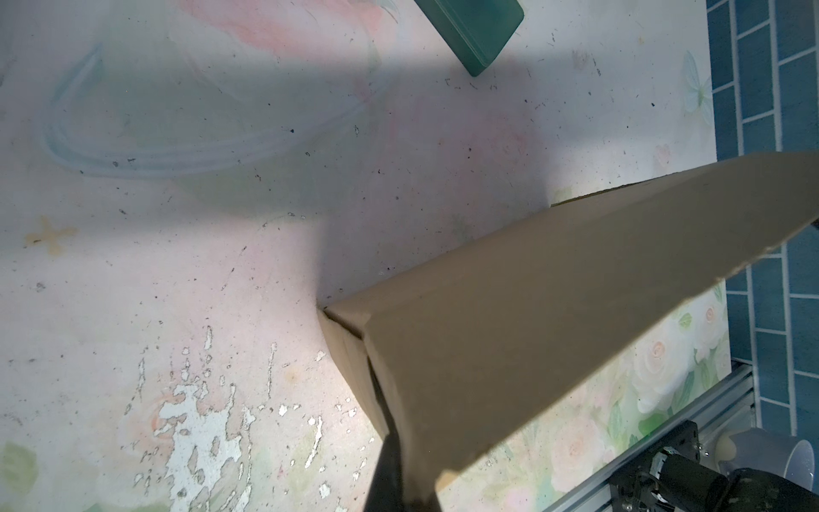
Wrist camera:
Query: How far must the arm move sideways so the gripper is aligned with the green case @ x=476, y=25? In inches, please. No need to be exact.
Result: Best guess: 3 in to the right.
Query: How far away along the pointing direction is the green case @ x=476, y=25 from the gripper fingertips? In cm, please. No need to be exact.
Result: The green case @ x=476, y=25 is 27 cm ahead.
